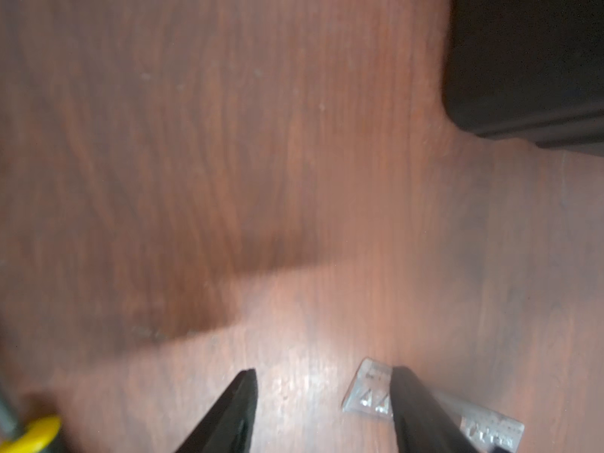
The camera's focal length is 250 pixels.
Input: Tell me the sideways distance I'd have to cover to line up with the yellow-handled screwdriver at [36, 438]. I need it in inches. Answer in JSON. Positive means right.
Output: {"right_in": -3.9}
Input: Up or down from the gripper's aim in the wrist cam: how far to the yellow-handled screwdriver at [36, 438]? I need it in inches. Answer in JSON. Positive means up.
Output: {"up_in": -0.4}
